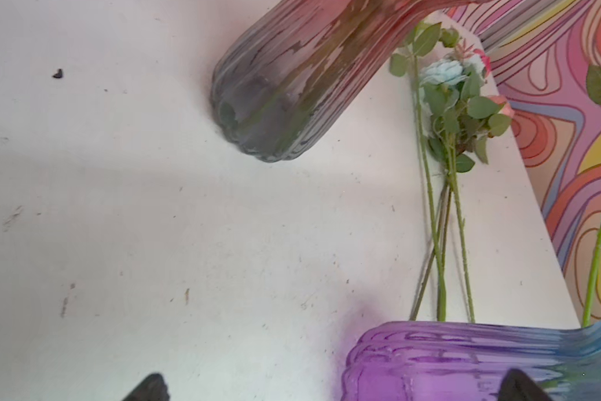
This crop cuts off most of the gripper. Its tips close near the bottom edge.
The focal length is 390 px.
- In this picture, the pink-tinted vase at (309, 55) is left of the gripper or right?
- Left
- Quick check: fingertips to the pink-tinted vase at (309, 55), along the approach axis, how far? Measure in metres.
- About 0.207 metres
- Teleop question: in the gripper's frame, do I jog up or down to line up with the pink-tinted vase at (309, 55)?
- Up
